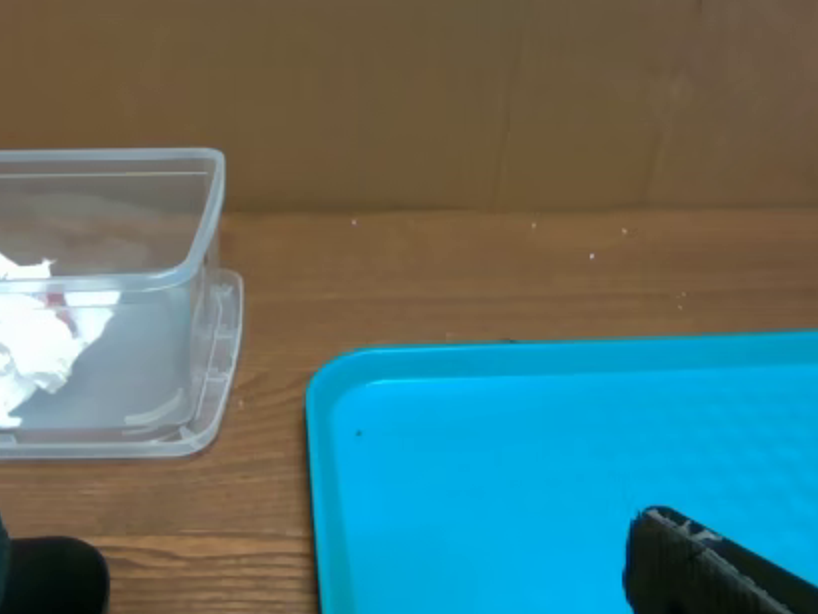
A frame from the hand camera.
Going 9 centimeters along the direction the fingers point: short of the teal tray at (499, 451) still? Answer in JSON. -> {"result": true}
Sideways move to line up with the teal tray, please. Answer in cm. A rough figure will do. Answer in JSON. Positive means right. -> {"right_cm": 9}
